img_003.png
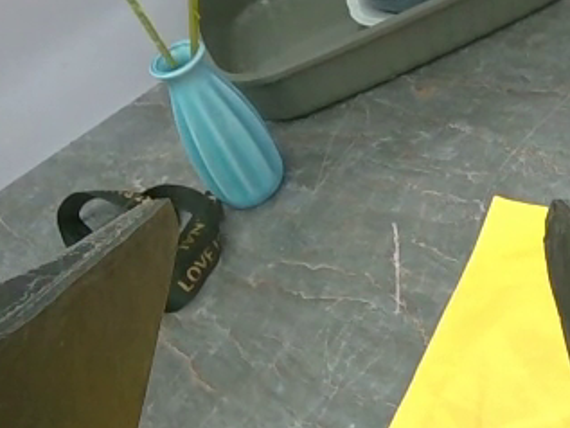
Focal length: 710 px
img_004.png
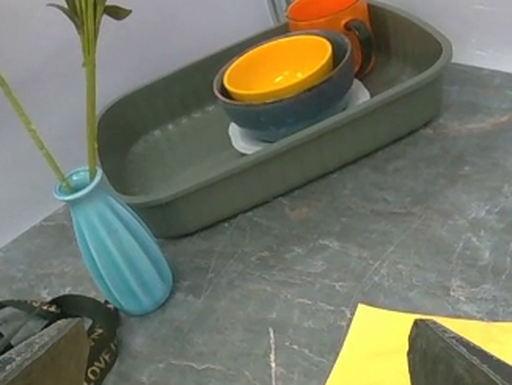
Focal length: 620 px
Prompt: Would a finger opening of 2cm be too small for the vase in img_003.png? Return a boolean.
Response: true

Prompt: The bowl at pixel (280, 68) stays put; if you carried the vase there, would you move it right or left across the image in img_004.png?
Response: right

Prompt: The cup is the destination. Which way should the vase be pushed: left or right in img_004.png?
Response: right

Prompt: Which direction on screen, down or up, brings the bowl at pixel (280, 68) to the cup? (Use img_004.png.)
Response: up

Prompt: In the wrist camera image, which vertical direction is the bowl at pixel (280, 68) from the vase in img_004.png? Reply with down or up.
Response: up

